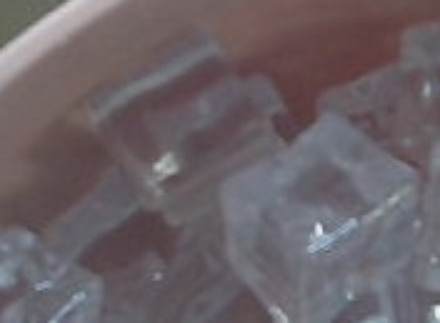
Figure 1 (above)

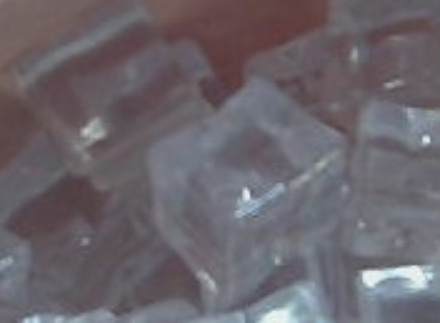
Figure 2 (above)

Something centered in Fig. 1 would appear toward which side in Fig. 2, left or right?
left
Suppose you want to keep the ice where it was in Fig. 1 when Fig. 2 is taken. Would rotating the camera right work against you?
yes
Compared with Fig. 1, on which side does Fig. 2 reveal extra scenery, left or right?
right
